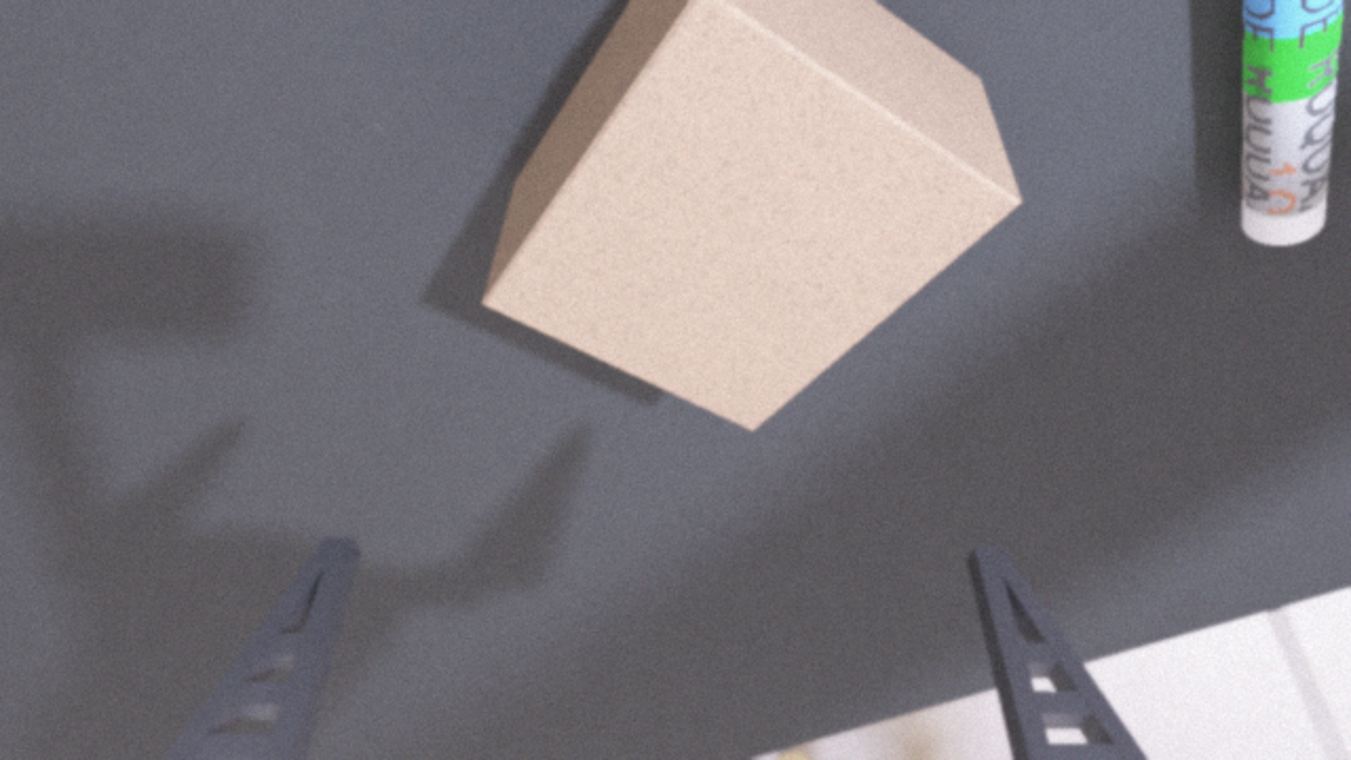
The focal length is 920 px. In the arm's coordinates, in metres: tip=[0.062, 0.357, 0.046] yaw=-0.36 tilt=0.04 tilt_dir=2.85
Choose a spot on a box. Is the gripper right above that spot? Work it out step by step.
Box: at (748, 195)
Spot straight below the gripper: (685, 222)
Gap right in the image: about 0.011 m
Gap up in the image: about 0.007 m
Image right, in the arm's axes = (cos(yaw), sin(yaw)) = (cos(-0.36), sin(-0.36)) = (0.936, -0.352)
Image up, in the arm's axes = (-sin(yaw), cos(yaw)) = (0.352, 0.936)
Move = gap right * image right + gap up * image up = 0.011 * (0.936, -0.352) + 0.007 * (0.352, 0.936) = (0.013, 0.003) m
Goal = tip + move = (0.062, 0.357) + (0.013, 0.003) = (0.075, 0.360) m
Length of the move = sqrt(0.013^2 + 0.003^2) = 0.013 m
Lined up (within 0.02 m)? 0.013 < 0.02, so yes
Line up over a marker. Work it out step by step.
Marker: at (1288, 115)
Spot straight below the gripper: (685, 222)
Gap right in the image: about 0.122 m
Gap up in the image: about 0.011 m
Image right, in the arm's axes = (cos(yaw), sin(yaw)) = (cos(-0.36), sin(-0.36)) = (0.936, -0.352)
Image up, in the arm's axes = (-sin(yaw), cos(yaw)) = (0.352, 0.936)
Move = gap right * image right + gap up * image up = 0.122 * (0.936, -0.352) + 0.011 * (0.352, 0.936) = (0.118, -0.033) m
Goal = tip + move = (0.062, 0.357) + (0.118, -0.033) = (0.180, 0.324) m
Length of the move = sqrt(0.118^2 + (-0.033)^2) = 0.123 m
Lined up before moving (within 0.02 m)? 0.123 >= 0.02, so no
